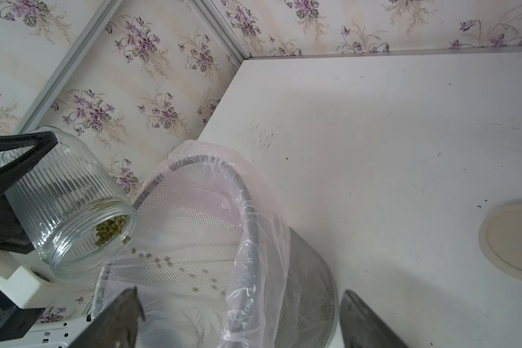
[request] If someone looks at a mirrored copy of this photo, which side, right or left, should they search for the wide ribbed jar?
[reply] right
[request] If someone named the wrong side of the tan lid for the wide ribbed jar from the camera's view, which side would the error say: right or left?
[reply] right
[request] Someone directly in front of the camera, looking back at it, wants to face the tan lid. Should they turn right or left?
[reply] left
